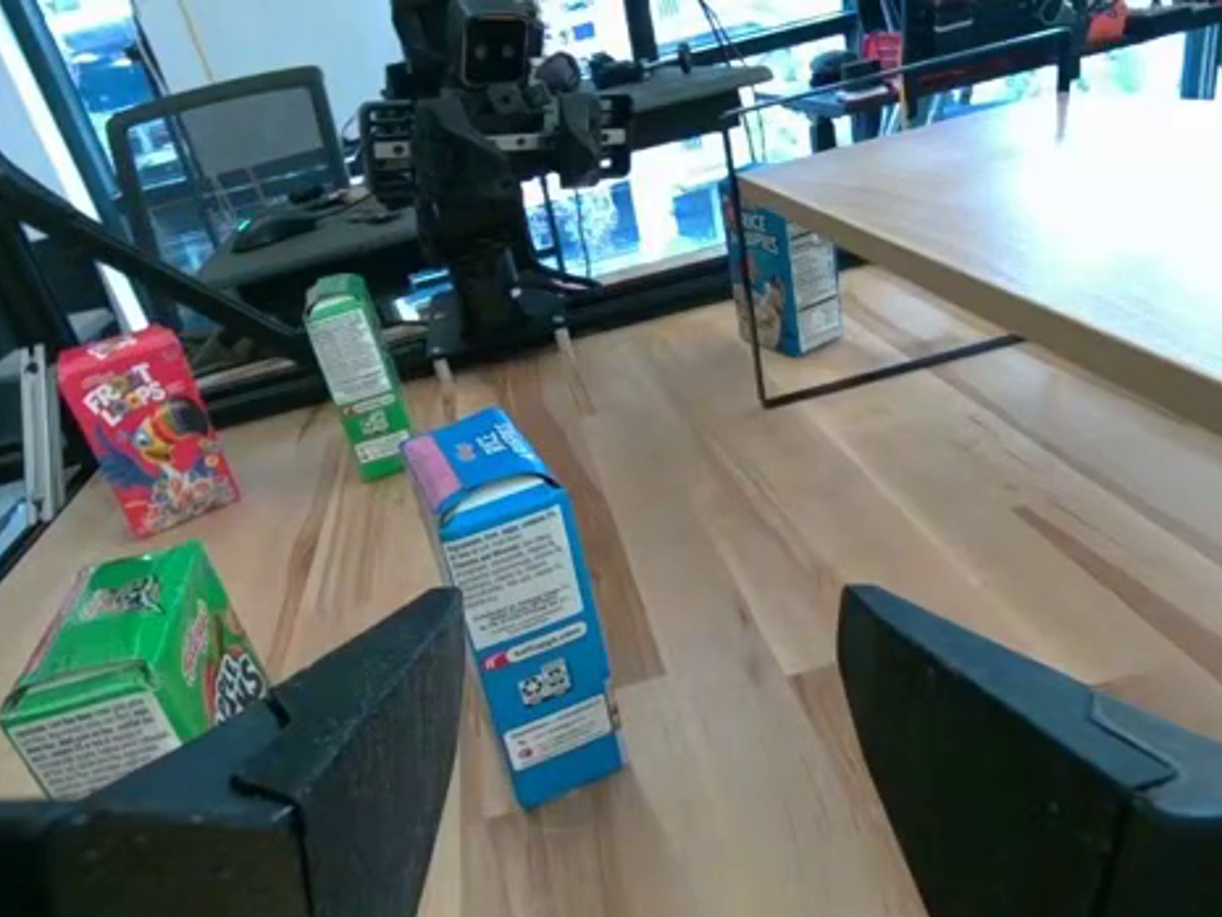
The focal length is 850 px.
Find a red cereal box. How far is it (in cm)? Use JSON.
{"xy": [124, 377], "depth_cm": 54.5}
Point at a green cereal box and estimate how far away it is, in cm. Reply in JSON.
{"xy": [345, 340], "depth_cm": 53.7}
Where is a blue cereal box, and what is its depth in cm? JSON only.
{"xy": [789, 303], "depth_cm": 58.4}
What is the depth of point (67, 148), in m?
3.393
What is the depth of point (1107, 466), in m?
0.413
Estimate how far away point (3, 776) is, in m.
0.386
